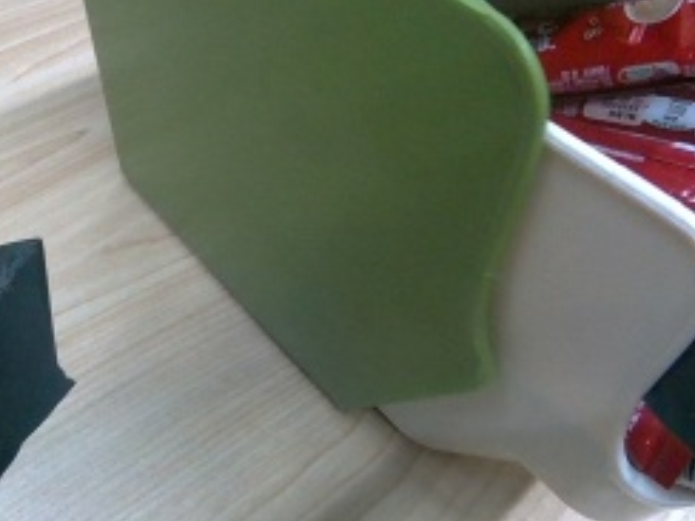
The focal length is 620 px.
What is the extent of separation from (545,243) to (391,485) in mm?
109

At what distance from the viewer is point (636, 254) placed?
7.4 centimetres

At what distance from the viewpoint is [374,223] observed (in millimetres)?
117

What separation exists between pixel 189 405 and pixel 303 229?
7.1 cm

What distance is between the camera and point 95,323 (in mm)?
185

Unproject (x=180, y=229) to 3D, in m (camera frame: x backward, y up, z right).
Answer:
(-0.199, 0.010, -0.055)

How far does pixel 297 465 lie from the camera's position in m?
0.170

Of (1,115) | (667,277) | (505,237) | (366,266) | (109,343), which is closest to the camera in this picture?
(667,277)

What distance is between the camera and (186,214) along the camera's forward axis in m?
0.188

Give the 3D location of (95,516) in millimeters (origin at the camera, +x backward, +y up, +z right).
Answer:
(-154, -66, -65)

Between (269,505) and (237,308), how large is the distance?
2.41 inches

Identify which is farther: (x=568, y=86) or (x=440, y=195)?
(x=568, y=86)

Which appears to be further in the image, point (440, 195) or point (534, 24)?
point (534, 24)

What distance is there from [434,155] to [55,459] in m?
0.133

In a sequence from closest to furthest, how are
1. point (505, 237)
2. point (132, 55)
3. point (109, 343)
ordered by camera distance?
point (505, 237) → point (132, 55) → point (109, 343)

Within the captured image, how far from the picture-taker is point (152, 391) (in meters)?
0.176

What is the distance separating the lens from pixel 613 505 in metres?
0.108

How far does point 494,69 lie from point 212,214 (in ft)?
0.363

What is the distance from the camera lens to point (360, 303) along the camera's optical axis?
0.136 metres

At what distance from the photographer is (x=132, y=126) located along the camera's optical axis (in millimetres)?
185

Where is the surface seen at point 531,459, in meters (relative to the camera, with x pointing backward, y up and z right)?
(-0.118, -0.037, 0.033)

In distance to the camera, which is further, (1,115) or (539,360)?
(1,115)

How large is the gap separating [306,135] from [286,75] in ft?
0.039
